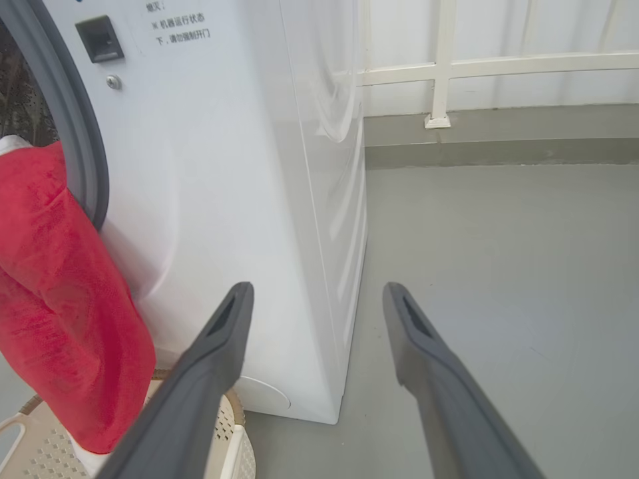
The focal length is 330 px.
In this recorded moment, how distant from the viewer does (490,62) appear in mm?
816

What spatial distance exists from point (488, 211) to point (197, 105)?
0.721m

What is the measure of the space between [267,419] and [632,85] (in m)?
1.236

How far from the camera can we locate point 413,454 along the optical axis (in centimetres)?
39.0

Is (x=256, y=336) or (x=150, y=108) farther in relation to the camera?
(x=256, y=336)

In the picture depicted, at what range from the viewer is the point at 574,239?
636mm

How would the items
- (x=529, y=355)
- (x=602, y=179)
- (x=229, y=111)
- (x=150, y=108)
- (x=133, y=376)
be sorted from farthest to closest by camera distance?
(x=602, y=179) → (x=529, y=355) → (x=133, y=376) → (x=150, y=108) → (x=229, y=111)

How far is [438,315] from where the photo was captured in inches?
21.32

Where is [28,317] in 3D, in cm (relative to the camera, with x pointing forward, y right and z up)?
(26.3, -24.8, -6.7)

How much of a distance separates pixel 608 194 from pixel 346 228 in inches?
27.31

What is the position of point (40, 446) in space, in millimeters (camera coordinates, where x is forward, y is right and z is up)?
(356, -328, -244)

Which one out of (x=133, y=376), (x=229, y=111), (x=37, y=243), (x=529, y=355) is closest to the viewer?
(x=229, y=111)

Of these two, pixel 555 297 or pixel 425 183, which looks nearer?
pixel 555 297

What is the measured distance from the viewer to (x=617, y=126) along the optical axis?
2.725ft

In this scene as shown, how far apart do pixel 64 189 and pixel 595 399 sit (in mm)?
626

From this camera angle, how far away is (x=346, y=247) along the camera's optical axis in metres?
0.414

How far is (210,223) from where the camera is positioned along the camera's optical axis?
0.713 feet

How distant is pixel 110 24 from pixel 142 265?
194 millimetres

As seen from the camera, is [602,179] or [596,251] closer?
[596,251]

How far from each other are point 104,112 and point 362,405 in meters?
0.437

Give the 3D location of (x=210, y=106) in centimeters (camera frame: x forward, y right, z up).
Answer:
(16.5, -5.6, 6.8)

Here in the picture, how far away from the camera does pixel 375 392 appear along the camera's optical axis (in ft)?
1.490

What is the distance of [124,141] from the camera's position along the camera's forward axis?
21.0 cm
